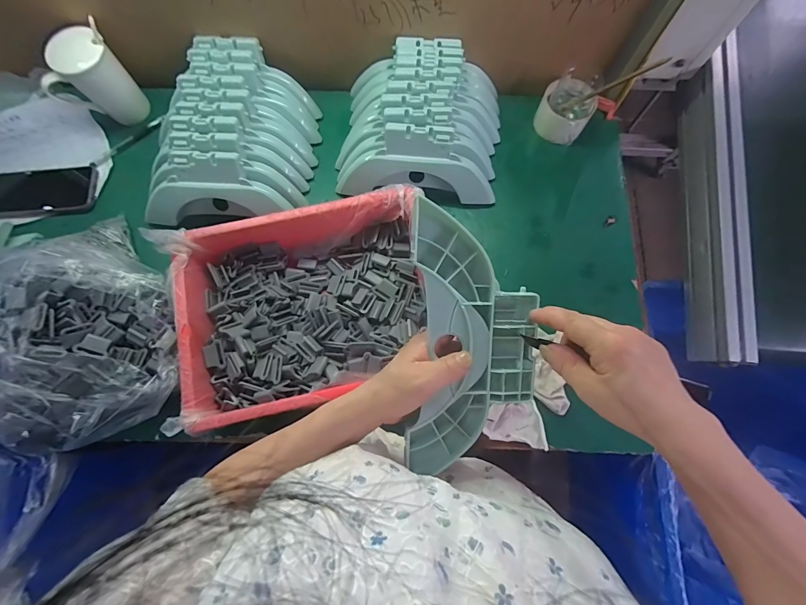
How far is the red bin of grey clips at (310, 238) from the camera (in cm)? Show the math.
Edges: (417, 189), (189, 434)
Actual span ≈ 46.8 cm
Span in the image = √((417 - 189)² + (434 - 189)²) = 335 px
Focal length ≈ 370 px
Depth = focal length × actual span / span in the image = 370 × 46.8 / 335 = 51.7 cm
